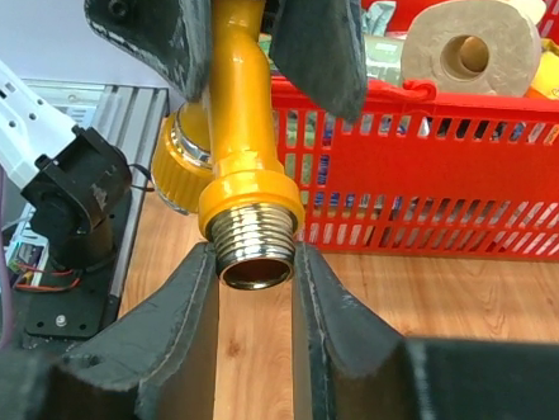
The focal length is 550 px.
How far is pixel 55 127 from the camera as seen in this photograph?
457 mm

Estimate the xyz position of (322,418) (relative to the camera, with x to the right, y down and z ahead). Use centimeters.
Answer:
(0.6, 2.8, 7.4)

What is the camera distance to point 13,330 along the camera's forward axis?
1.645 feet

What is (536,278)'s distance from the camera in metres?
0.612

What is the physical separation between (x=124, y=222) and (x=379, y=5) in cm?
39.7

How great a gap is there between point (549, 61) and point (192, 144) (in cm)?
53.4

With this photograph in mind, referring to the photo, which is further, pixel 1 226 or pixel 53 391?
pixel 1 226

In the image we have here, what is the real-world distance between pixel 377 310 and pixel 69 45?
54.5 cm

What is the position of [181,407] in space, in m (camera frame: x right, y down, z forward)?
(-0.015, 0.030, 0.082)

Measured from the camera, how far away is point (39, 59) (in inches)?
29.46

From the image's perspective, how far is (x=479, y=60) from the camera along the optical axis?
49.0cm

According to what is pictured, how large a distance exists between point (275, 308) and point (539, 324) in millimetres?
272

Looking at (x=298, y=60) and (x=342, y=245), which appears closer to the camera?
(x=298, y=60)

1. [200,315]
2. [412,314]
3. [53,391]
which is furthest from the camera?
[412,314]

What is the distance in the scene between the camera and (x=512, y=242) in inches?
23.47

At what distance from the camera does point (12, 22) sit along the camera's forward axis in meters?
0.714

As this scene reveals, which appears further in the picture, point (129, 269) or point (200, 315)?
point (129, 269)

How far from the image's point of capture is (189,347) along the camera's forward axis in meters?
0.087

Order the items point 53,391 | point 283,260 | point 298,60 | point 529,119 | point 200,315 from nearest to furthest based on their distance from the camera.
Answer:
point 53,391 → point 200,315 → point 283,260 → point 298,60 → point 529,119

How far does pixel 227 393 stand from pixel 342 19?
0.396m

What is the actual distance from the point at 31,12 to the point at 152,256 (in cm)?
38.4

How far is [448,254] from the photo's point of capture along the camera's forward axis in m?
0.611

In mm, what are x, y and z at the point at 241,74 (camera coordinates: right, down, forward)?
(-11, -39, 154)
